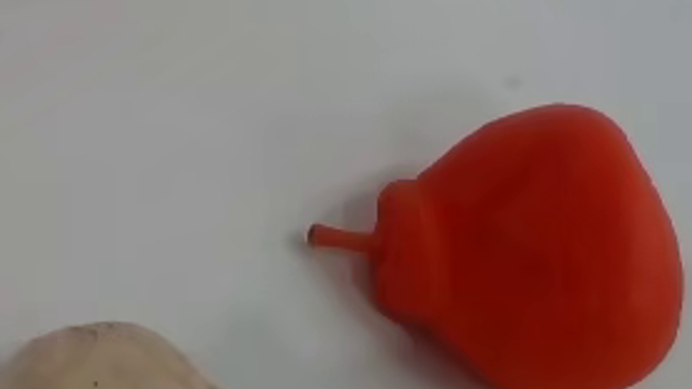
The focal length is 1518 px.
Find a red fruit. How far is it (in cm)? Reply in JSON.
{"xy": [547, 255], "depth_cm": 39.4}
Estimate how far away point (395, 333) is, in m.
0.419
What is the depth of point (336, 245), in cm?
41.9
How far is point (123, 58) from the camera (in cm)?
42.6
